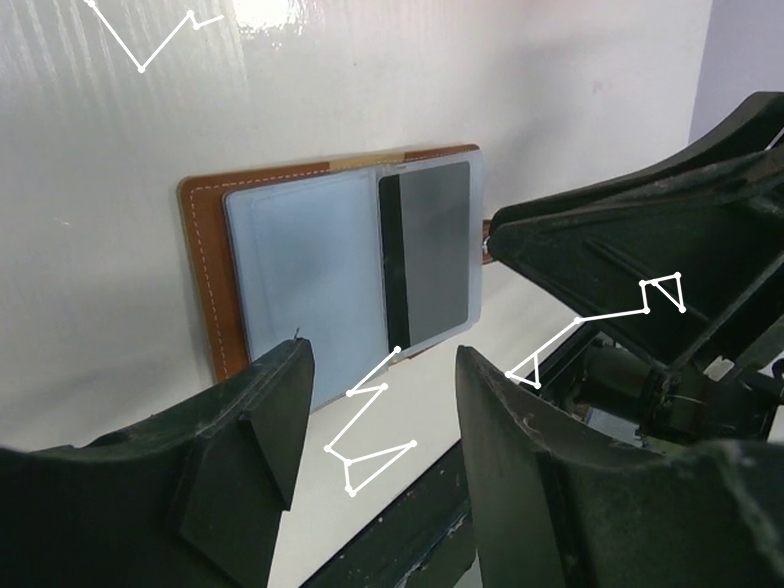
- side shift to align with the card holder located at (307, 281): Left 3.1 centimeters
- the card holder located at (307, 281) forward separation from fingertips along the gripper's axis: 4.1 centimeters
